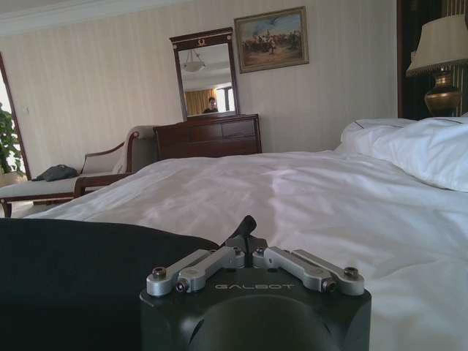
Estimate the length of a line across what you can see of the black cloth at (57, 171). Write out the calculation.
True size ≈ 46.8 cm
Edges: (38, 175), (75, 169)
Apparent size = sqrt((75 - 38)^2 + (175 - 169)^2) = 37 px
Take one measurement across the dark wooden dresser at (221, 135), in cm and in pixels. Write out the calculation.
True size ≈ 113.3 cm
Edges: (157, 141), (259, 133)
Apparent size = sqrt((259 - 157)^2 + (141 - 133)^2) = 102 px
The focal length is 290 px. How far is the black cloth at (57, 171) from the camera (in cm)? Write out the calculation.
Distance = focal length * true size / apparent size = 290 * 46.8 / 37 = 366.8 cm
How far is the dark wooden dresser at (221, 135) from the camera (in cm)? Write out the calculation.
Distance = focal length * true size / apparent size = 290 * 113.3 / 102 = 322.1 cm
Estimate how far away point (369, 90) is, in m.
3.23
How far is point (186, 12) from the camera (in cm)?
333.0
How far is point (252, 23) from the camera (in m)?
3.26
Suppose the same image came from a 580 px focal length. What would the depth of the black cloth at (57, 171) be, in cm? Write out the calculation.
Distance = focal length * true size / apparent size = 580 * 46.8 / 37 = 733.6 cm
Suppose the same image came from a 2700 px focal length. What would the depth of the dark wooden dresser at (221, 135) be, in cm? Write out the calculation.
Distance = focal length * true size / apparent size = 2700 * 113.3 / 102 = 2999.1 cm
